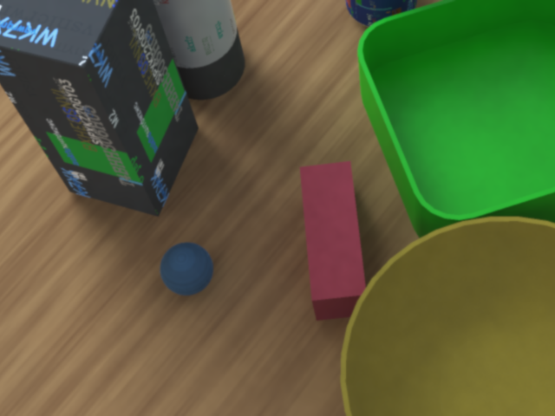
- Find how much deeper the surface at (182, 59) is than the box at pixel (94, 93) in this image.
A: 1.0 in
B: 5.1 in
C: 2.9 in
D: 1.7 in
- B
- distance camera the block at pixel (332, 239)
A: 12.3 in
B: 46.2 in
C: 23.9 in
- C
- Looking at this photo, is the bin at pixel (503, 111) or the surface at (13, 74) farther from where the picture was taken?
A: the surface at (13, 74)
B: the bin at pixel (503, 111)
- B
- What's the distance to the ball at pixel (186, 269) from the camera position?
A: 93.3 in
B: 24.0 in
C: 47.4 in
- B
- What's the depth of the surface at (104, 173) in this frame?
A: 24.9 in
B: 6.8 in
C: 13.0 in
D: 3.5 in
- A
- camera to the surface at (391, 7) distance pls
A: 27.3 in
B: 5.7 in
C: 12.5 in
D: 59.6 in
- A
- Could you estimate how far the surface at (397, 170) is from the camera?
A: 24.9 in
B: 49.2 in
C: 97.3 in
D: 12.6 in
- A
